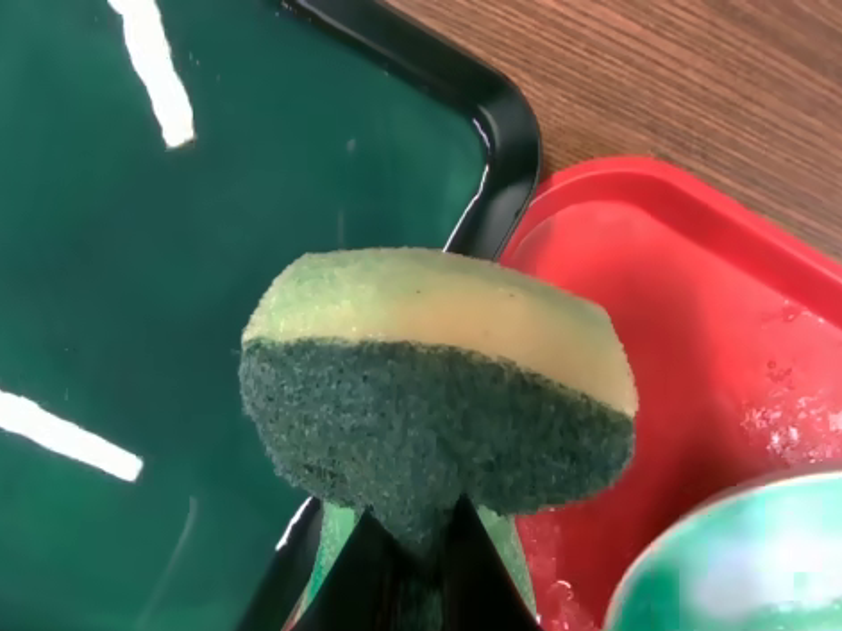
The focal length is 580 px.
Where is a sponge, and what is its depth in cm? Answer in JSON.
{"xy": [435, 376], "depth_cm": 7.5}
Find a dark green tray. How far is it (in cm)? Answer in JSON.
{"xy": [74, 243], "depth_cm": 18.8}
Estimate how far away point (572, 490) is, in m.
0.085
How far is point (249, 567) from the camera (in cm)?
22.2
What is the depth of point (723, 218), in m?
0.193
